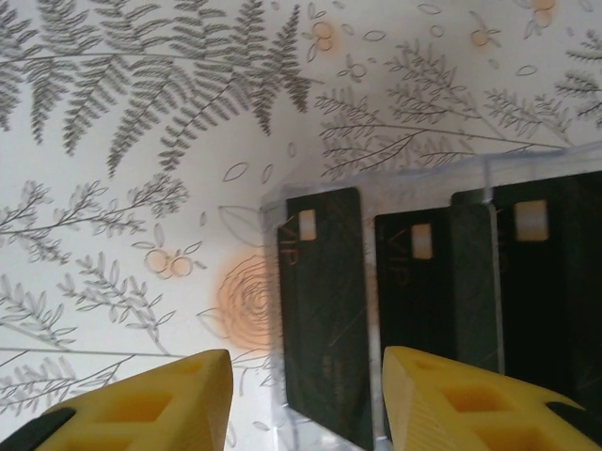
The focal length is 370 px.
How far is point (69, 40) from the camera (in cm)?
15.0
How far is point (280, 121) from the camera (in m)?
0.16
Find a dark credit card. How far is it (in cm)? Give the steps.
Pixel: (321, 241)
Opposite edges: (317, 194), (331, 430)
Span in pixels = sqrt((331 - 317)^2 + (430 - 194)^2) = 236 px
Physical span ≈ 8.2 cm
Distance from the camera = focal length * physical span / span in pixels = 370 * 8.2 / 236 = 12.9 cm
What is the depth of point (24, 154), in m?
0.15
